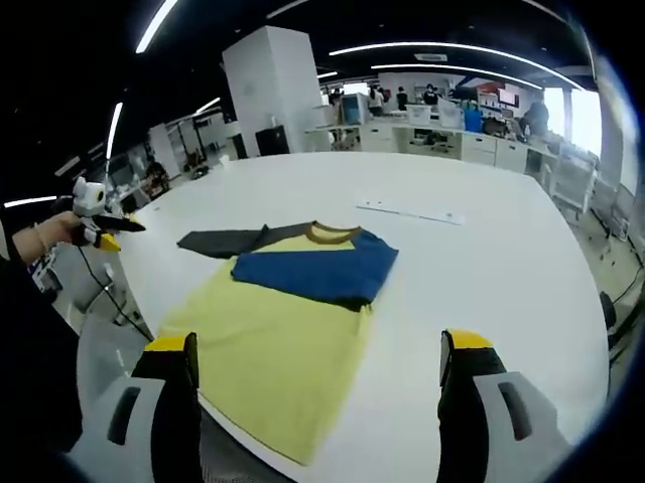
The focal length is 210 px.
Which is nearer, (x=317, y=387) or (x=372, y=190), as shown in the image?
(x=317, y=387)

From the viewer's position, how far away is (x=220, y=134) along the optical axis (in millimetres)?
4730

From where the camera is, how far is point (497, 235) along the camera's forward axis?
1.212ft

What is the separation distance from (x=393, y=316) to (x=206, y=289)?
372mm

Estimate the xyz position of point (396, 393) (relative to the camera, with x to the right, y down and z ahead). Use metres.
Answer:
(0.095, 0.184, 0.198)

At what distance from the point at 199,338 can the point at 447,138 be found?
488.4 cm

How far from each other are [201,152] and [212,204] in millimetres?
5490

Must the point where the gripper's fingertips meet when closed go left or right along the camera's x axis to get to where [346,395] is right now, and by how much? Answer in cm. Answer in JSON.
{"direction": "right", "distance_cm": 2.3}

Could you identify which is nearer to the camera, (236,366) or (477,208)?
(236,366)

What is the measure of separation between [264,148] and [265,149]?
0.022 metres

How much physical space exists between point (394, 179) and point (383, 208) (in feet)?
0.726

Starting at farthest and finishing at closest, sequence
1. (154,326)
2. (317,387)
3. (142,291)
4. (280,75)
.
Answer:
(280,75) > (142,291) > (154,326) > (317,387)

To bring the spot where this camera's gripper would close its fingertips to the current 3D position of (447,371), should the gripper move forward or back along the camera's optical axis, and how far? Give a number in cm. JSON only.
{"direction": "back", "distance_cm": 5.8}

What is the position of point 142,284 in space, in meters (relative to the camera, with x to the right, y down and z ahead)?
(-0.518, 0.124, 0.465)

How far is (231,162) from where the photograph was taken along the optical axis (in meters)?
1.624

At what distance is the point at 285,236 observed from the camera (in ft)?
1.701

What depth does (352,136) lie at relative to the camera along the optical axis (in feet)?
10.517

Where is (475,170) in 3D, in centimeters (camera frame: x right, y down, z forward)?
(67.1, -30.8, 69.3)

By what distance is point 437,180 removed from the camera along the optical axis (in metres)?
0.648

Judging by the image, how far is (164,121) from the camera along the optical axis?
13.424ft

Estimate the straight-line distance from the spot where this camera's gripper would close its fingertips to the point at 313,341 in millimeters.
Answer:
179

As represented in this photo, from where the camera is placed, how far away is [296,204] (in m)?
0.657

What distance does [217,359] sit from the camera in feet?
0.893

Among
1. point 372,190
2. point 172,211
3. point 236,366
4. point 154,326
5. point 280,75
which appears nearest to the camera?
point 236,366

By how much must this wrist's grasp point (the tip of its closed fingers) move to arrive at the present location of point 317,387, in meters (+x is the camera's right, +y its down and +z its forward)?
(-0.011, 0.129, 0.097)

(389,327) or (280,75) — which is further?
(280,75)

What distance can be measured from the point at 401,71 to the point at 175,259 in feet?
22.250
